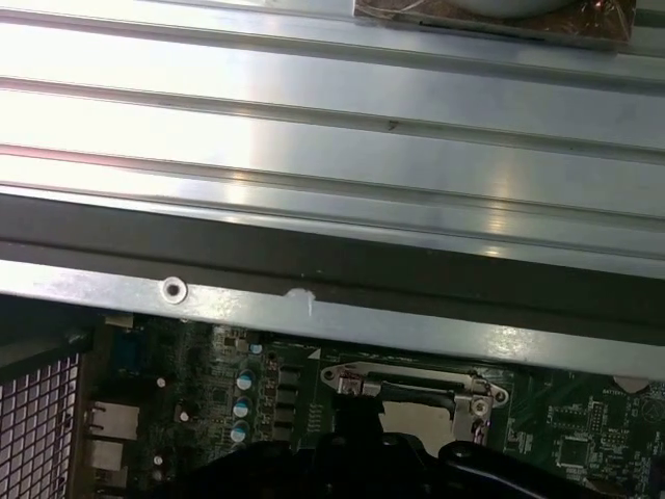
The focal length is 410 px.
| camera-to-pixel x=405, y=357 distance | 0.224 meters |
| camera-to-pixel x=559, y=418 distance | 0.227 meters |
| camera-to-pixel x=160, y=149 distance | 0.239 meters |
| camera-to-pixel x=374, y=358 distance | 0.226 meters |
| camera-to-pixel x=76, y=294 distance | 0.076 meters |
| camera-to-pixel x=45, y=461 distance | 0.176 meters |
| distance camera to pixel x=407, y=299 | 0.074 meters |
